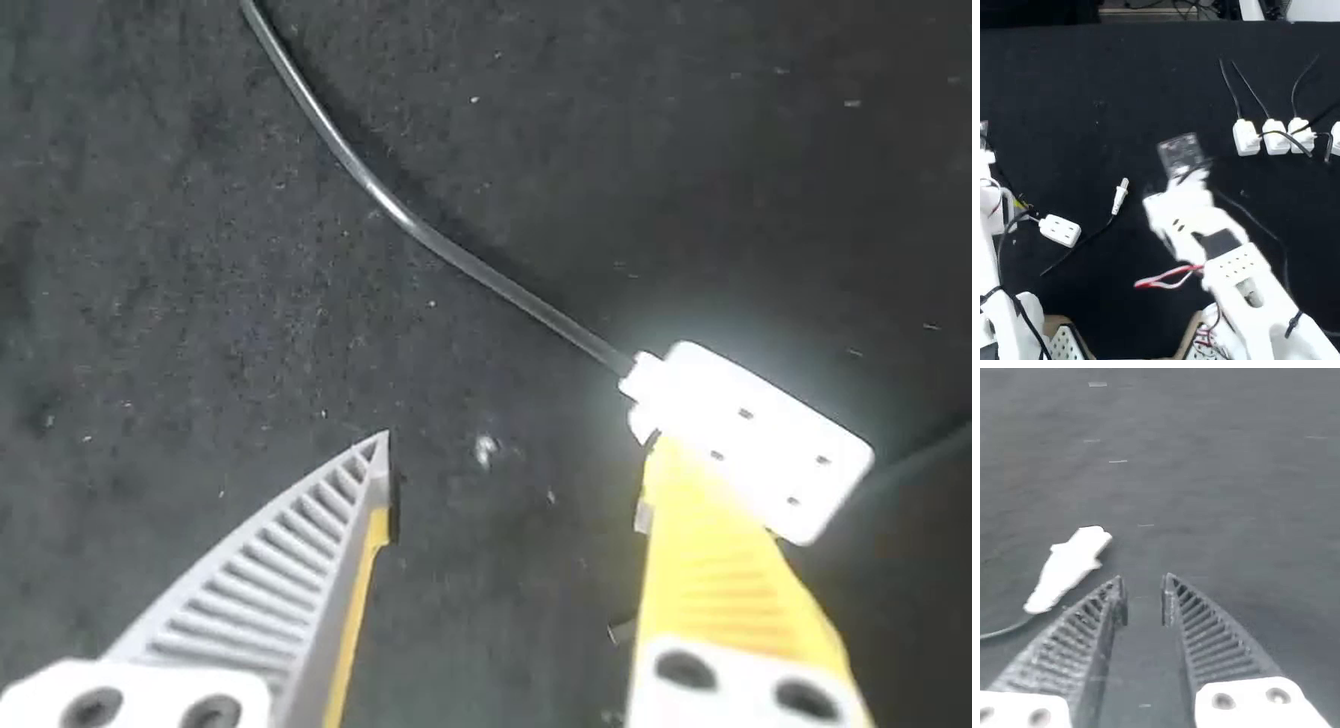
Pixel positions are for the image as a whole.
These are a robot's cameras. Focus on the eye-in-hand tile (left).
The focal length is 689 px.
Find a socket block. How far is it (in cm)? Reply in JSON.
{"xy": [754, 436], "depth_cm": 16.0}
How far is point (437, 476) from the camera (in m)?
0.182
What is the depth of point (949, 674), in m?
0.186
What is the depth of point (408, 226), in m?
0.171
